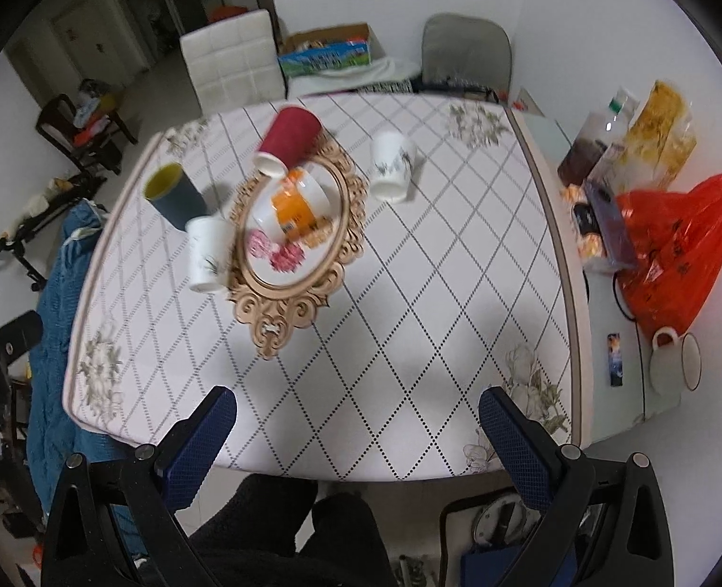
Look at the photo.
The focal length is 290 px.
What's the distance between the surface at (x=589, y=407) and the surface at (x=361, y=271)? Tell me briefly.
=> It comes to 15.1 inches.
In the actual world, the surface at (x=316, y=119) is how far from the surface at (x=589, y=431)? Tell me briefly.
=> Around 25.0 inches.
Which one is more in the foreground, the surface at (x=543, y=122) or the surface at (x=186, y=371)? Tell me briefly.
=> Pretty sure it's the surface at (x=186, y=371).
